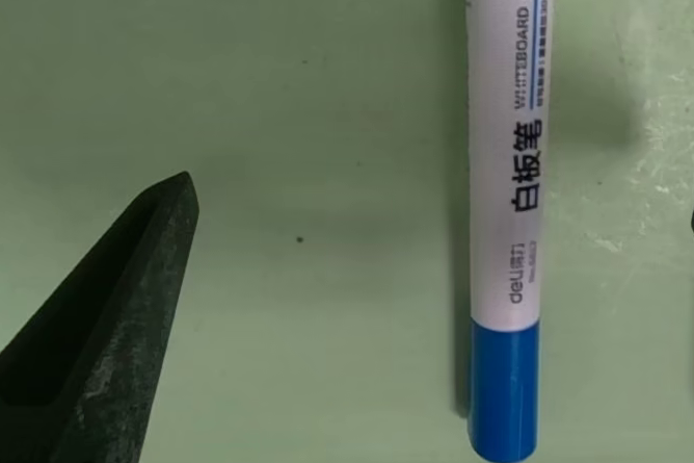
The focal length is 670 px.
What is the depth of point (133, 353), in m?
0.091
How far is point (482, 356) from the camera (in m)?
0.151
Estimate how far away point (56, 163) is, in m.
0.145
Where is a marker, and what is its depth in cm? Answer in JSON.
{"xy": [501, 320], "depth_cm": 14.5}
